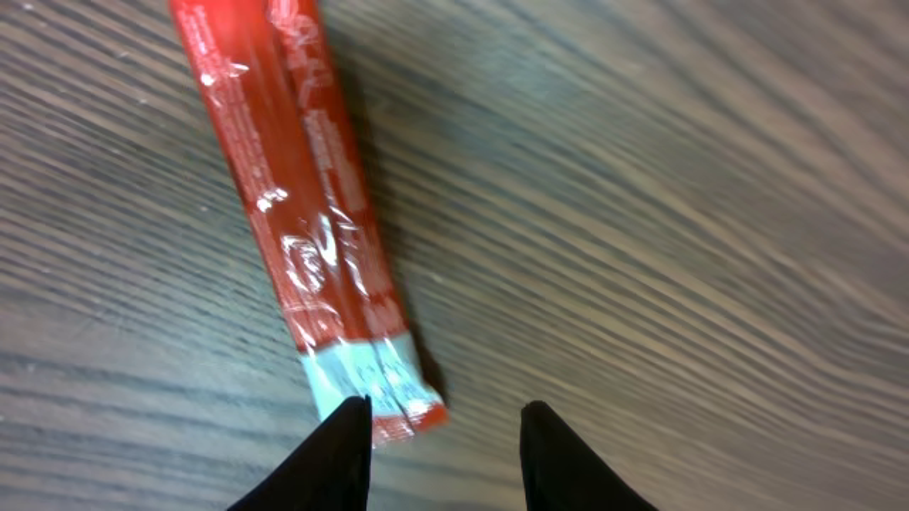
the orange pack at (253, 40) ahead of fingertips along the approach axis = 35 millimetres
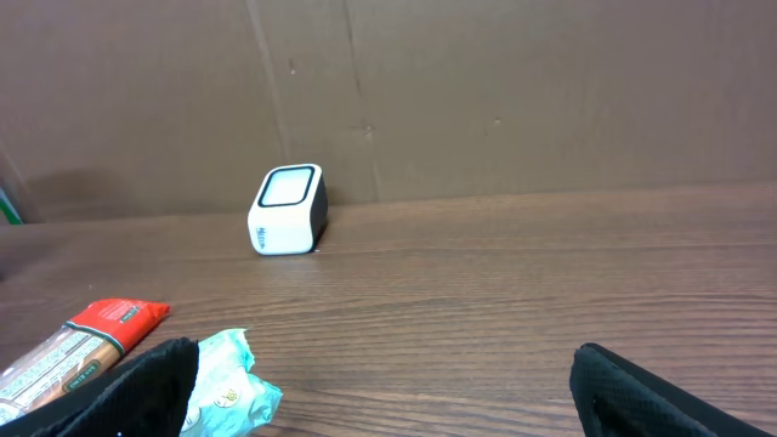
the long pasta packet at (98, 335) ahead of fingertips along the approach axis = 223 millimetres
